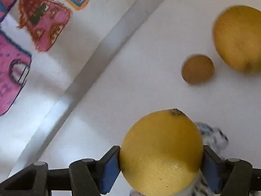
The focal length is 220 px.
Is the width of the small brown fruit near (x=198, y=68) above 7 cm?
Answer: No
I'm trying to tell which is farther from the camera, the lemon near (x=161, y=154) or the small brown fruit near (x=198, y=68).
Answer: small brown fruit
